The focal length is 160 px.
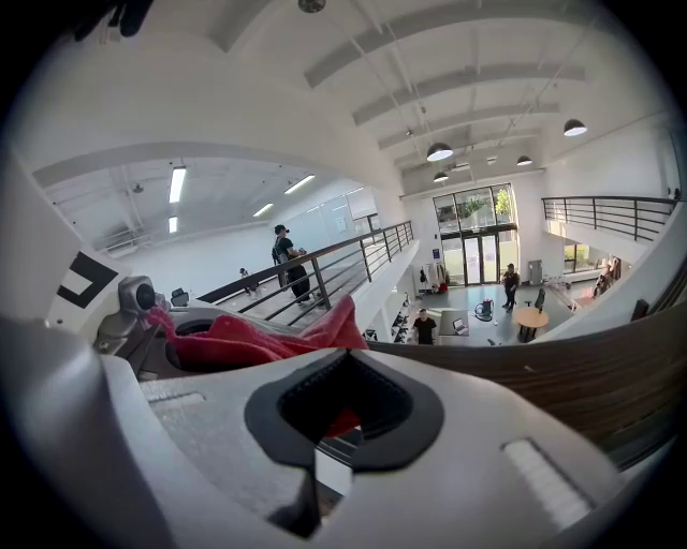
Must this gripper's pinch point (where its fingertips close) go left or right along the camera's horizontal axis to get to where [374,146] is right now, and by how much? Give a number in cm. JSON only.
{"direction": "right", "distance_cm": 64.6}

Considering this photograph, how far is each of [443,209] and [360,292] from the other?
5.85m

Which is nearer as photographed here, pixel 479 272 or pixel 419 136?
pixel 419 136

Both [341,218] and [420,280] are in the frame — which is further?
[420,280]

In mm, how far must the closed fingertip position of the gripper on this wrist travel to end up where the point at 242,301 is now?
5820

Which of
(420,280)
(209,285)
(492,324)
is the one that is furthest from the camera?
(420,280)

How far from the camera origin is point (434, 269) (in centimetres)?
651.5

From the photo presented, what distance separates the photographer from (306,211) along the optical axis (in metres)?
5.41

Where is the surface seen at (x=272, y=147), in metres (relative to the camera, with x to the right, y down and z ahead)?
(-0.749, -1.177, 1.259)

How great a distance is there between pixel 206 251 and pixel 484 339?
9.20 m

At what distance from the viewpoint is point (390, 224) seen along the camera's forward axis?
4808mm

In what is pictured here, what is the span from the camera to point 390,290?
10.417 feet

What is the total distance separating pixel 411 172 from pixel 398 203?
152.9 centimetres

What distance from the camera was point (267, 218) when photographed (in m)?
6.16

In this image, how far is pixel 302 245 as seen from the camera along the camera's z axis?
19.146ft

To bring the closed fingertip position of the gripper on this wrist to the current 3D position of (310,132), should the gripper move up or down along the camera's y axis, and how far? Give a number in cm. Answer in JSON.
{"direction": "up", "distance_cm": 184.7}

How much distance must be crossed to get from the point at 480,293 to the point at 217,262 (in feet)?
33.62

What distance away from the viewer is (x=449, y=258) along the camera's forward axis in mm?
6489

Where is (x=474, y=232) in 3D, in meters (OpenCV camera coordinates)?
(5.198, -1.542, 5.671)

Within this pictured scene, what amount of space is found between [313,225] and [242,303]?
3.49m

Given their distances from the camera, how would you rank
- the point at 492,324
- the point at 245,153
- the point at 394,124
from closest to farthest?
the point at 245,153 < the point at 394,124 < the point at 492,324

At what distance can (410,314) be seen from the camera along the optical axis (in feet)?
16.96

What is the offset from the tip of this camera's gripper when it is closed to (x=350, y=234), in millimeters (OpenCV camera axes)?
(31, -1131, 4805)

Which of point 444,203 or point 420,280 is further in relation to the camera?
point 420,280

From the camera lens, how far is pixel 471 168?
3.78 meters

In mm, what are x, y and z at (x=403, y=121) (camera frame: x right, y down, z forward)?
(1281, -3554, 2988)

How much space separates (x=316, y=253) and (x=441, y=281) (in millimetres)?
6448
